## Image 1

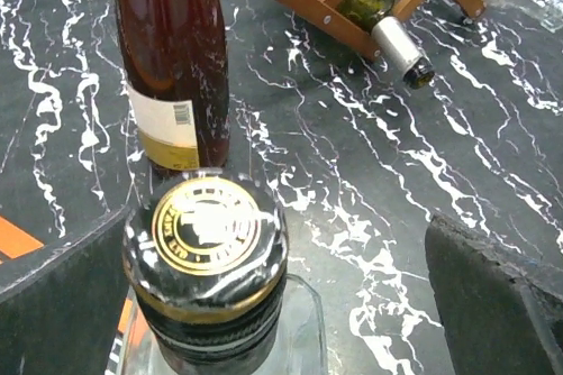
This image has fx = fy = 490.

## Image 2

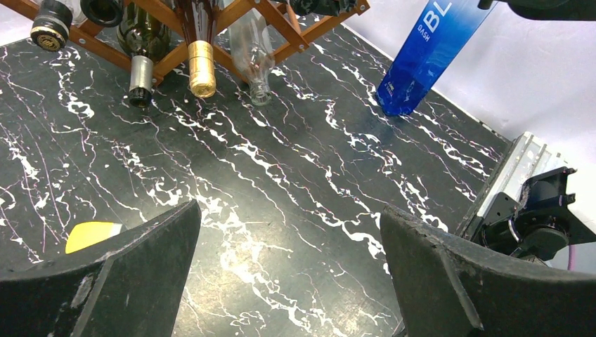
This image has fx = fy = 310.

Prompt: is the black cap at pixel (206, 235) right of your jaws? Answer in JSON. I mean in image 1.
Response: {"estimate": false}

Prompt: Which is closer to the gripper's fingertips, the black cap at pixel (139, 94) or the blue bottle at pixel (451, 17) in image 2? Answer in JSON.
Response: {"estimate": "black cap"}

